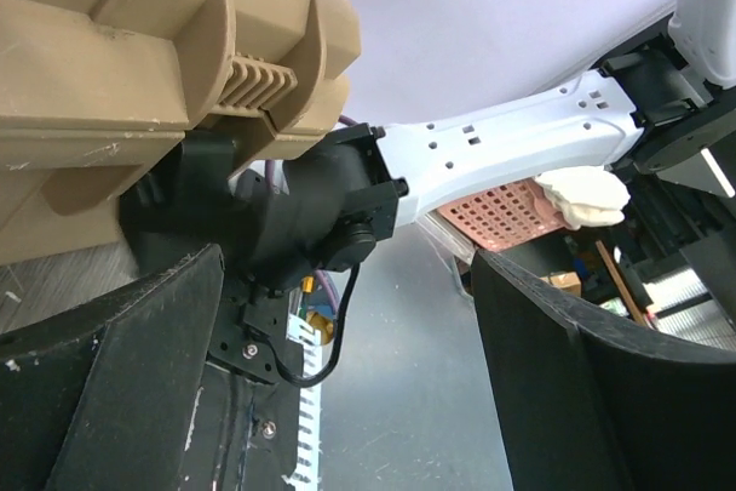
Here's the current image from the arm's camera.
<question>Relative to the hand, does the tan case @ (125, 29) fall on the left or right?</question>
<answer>I'm going with left.</answer>
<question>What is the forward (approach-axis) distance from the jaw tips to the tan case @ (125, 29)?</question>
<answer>Approximately 1.7 inches.</answer>
